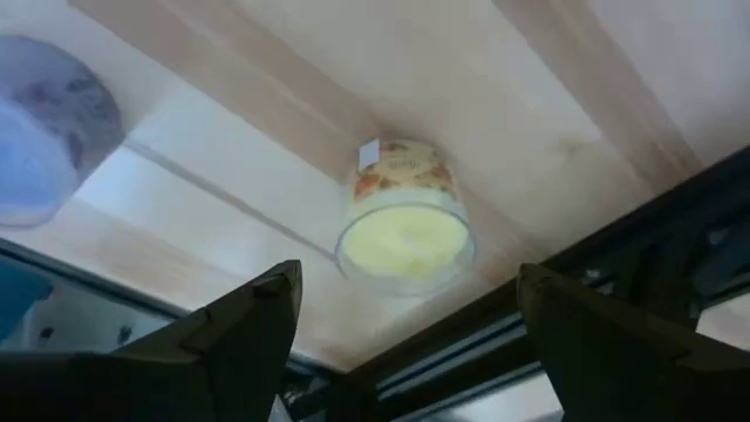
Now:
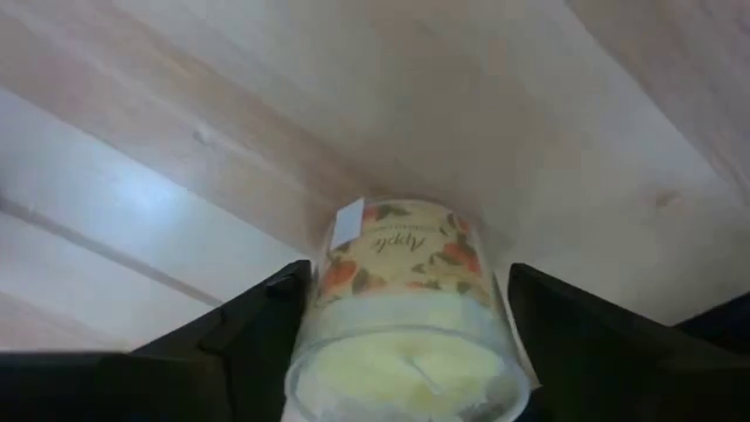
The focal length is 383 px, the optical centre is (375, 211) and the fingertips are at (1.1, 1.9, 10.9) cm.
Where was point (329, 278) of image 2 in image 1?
[361, 184]
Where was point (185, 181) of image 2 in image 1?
[263, 128]
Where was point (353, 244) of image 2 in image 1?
[375, 165]
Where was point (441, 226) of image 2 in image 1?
[429, 157]
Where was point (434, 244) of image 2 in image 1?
[425, 165]
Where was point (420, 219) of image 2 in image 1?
[416, 152]
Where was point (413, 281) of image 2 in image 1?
[415, 183]
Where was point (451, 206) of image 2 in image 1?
[434, 145]
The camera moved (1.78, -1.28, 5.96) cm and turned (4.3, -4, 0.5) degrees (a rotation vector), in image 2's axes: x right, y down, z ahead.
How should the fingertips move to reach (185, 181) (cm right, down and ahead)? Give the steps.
Match in image 1: (263, 128)
Lens distortion: small
With the camera's turn undone = (263, 128) rotated by (-4.3, 4, -0.5) degrees = (292, 160)
Disparity in x = 292 - 185 = 107 px
Pixels from centre = 292 - 375 = -83 px
Depth = (focal length · move right - pixels from centre · move ahead) / disparity = (383 · 1.78 - (-83) · 5.96) / 107 = (681.74 - (-494.68)) / 107 = 1176.42 / 107 = 11.0 cm
Right of the camera = (x - centre x) · depth / focal length = (185 - 375) · 11.0 / 383 = -5.5 cm
Down from the camera = (y - centre y) · depth / focal length = (181 - 211) · 11.0 / 383 = -0.9 cm
Offset = (right, down, depth) - fingertips = (-5.5, -0.9, 11.0) - (1.1, 1.9, 10.9) = (-6.6, -2.8, 0.1) cm
Between the fingers? no
